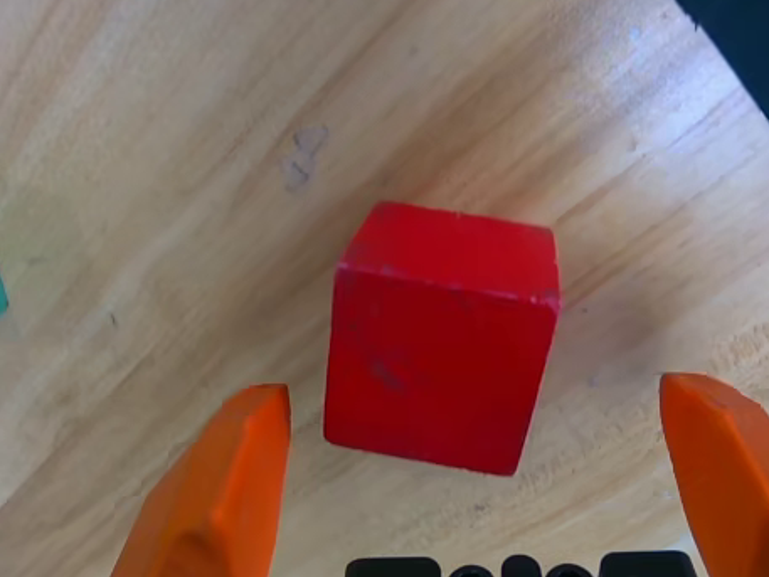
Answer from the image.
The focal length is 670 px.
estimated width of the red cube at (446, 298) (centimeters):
3.9
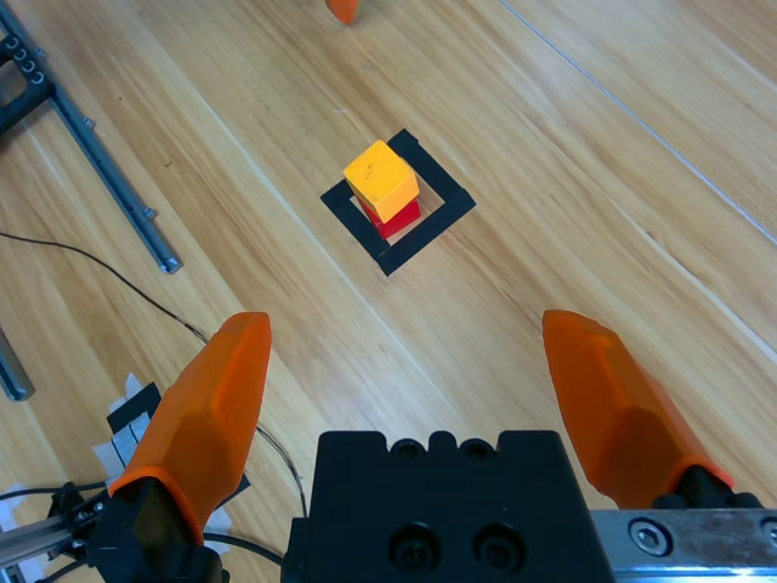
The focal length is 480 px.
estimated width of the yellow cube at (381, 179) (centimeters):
5.1
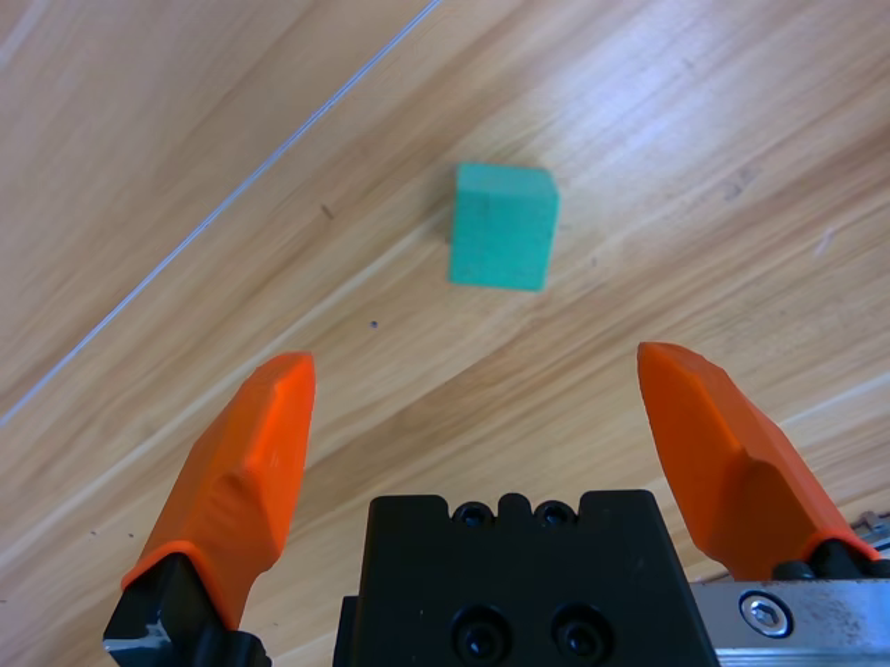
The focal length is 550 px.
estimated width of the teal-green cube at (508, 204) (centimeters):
3.9
